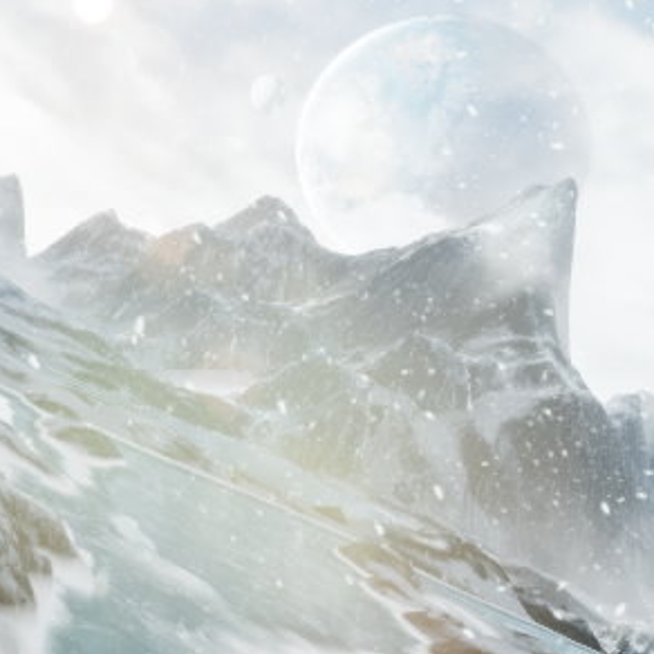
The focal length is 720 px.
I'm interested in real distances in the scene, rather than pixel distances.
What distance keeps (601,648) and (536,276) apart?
50143 millimetres

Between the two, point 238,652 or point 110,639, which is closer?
point 110,639

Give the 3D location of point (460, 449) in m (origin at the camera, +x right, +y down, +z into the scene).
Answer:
(6.80, 6.56, 41.50)

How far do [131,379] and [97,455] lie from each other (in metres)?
16.0

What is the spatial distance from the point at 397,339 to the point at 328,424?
23.3m

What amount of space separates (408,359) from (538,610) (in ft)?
101

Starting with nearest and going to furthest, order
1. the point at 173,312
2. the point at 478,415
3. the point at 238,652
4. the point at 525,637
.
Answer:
the point at 238,652 → the point at 525,637 → the point at 478,415 → the point at 173,312

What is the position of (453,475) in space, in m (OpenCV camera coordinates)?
(6.09, 7.60, 39.27)

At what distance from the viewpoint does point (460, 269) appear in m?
65.6

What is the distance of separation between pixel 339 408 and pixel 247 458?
1124cm

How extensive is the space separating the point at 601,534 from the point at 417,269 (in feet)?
97.7

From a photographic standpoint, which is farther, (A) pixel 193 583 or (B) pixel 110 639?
(A) pixel 193 583

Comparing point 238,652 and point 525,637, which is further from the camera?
point 525,637

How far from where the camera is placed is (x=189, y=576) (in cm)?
545

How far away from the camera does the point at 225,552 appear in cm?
825

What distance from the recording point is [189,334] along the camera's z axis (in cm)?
4823

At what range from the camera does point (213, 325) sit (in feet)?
161

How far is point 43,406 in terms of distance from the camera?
9764 millimetres

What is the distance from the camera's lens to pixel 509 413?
148 feet

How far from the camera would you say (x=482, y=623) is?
10.9 meters

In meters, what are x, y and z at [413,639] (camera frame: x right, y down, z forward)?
(0.76, 3.06, 7.48)

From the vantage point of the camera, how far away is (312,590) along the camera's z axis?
28.8ft

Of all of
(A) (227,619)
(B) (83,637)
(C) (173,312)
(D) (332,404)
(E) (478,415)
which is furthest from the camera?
(C) (173,312)
